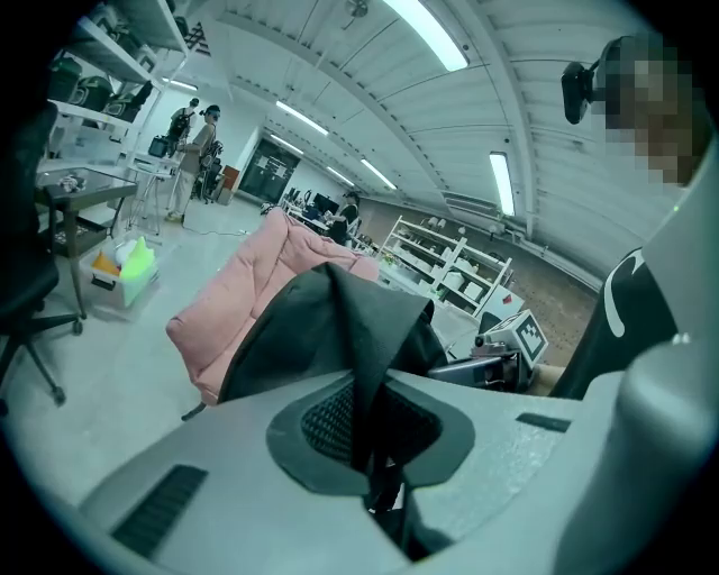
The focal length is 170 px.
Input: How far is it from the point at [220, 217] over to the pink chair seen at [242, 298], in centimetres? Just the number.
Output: 386.9
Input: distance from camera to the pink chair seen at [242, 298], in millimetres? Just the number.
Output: 554
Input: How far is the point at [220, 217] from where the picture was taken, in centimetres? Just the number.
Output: 292.0
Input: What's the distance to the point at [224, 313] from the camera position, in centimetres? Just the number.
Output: 44.8
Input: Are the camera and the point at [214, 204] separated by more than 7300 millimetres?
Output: no
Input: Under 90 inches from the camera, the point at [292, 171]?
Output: no
